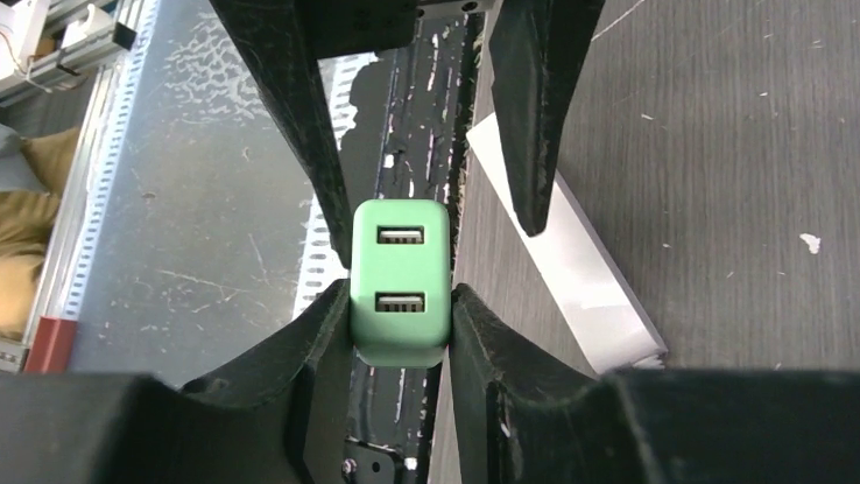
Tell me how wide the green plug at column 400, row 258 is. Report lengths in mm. 25
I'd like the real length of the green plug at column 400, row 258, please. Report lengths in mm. 43
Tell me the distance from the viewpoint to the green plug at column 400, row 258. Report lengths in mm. 128
